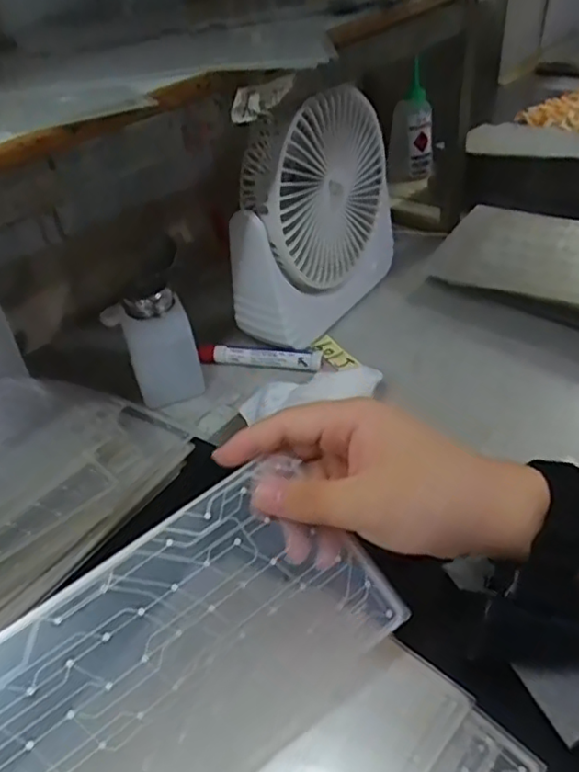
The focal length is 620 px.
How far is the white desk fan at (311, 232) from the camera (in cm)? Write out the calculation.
Opposite edges: (303, 103), (318, 338)
True size ≈ 20.9 cm
Size in pixels = sqrt((318 - 303)^2 + (338 - 103)^2) = 235 px
Depth = focal length * true size / size in pixels = 620 * 20.9 / 235 = 55.1 cm
